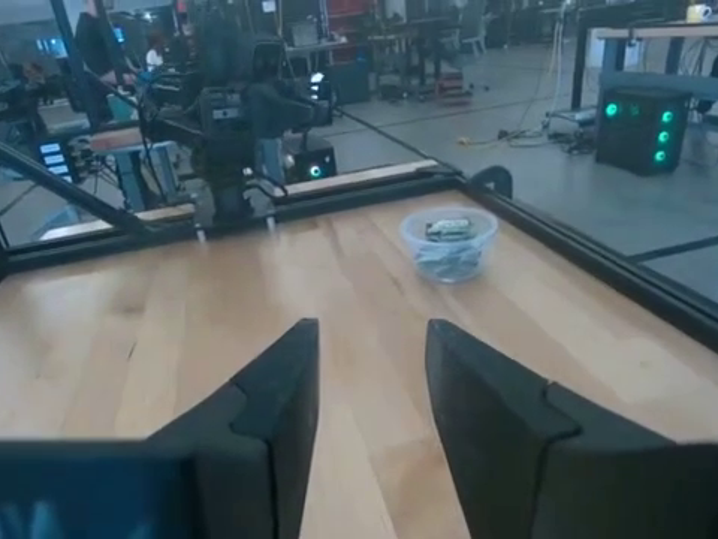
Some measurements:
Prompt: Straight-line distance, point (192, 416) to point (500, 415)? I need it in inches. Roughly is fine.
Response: 2 inches

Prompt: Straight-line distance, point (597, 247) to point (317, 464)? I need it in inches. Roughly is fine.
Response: 16 inches

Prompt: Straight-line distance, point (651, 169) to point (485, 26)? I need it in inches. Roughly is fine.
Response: 92 inches

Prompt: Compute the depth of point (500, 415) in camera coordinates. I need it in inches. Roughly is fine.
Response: 3 inches

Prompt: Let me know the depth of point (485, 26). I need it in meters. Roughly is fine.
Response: 4.58 meters

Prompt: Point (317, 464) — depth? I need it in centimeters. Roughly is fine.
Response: 33 centimeters

